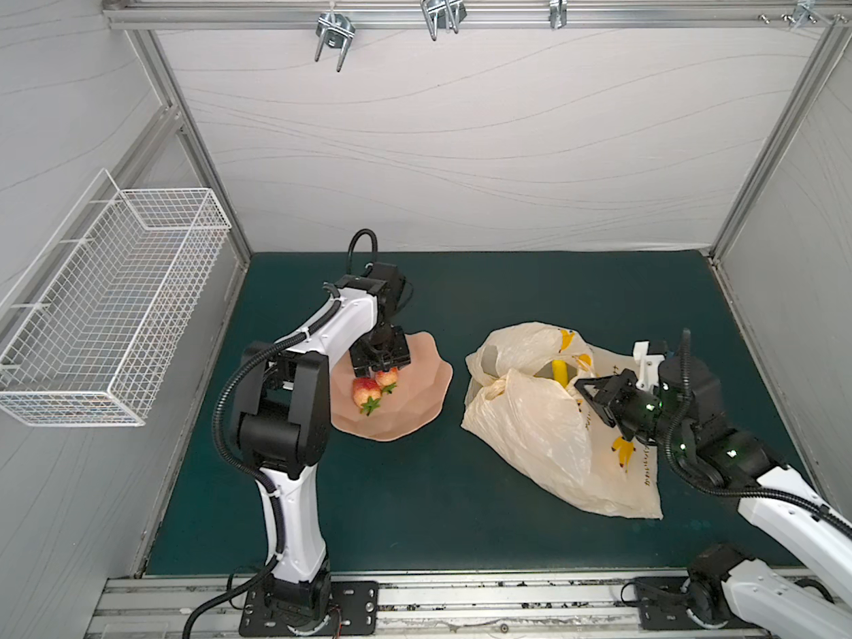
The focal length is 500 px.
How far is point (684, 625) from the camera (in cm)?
73.6
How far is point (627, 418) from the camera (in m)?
0.688
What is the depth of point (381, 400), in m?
0.966
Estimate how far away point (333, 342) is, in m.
0.594
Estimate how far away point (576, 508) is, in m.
0.825
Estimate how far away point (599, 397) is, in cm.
69.5
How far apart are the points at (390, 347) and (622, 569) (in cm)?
52.0
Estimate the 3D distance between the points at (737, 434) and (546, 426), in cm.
26.8
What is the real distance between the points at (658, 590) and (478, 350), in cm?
49.7
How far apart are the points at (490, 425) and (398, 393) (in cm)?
24.1
